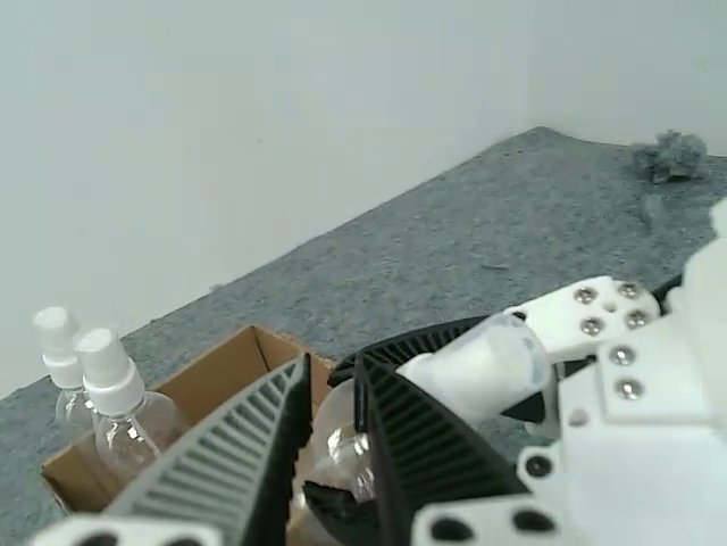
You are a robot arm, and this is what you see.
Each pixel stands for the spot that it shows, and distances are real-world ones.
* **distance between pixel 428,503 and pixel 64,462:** 0.299 m
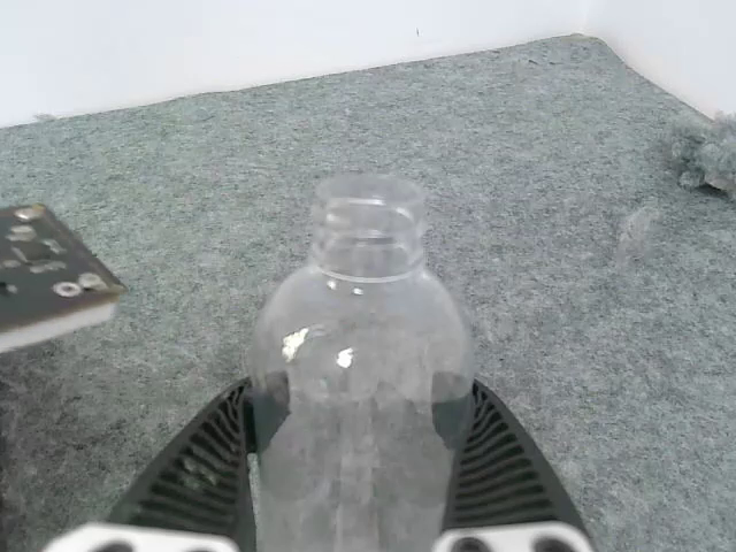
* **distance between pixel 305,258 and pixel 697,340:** 0.234 m
